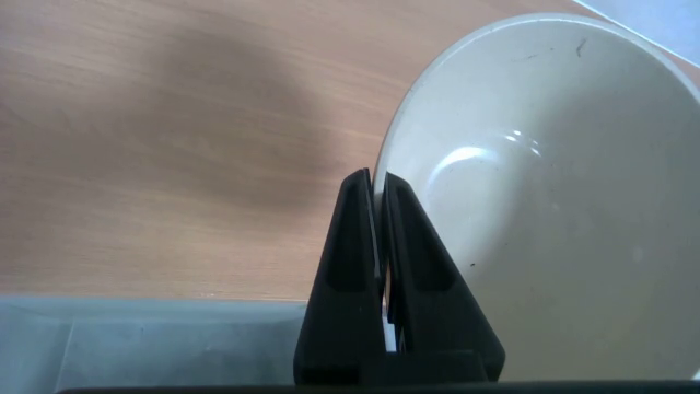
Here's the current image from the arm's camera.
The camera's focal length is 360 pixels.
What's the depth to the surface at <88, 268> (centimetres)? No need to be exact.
17 cm
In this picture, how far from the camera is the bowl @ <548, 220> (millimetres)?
160 mm
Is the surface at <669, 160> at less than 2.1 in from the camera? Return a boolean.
false
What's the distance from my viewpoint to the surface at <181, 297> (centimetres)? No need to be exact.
19 cm
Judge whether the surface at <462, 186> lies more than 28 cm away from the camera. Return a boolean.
false
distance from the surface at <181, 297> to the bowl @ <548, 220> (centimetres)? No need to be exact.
19 cm
